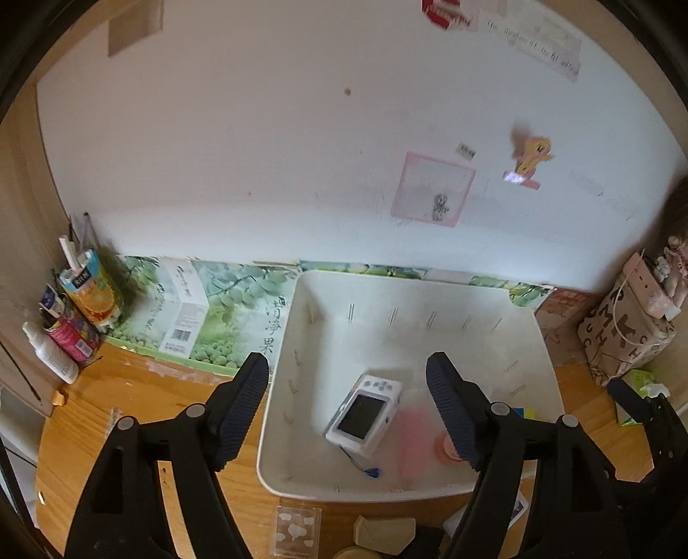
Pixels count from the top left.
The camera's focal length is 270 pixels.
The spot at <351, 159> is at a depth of 21.2 cm.
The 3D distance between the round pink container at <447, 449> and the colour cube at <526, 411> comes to 10.1 cm.
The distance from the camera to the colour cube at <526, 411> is 22.0 cm.
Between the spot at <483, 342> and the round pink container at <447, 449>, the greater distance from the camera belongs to the spot at <483, 342>.
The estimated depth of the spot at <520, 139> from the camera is 17.5 cm.
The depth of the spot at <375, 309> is 34.4 cm.
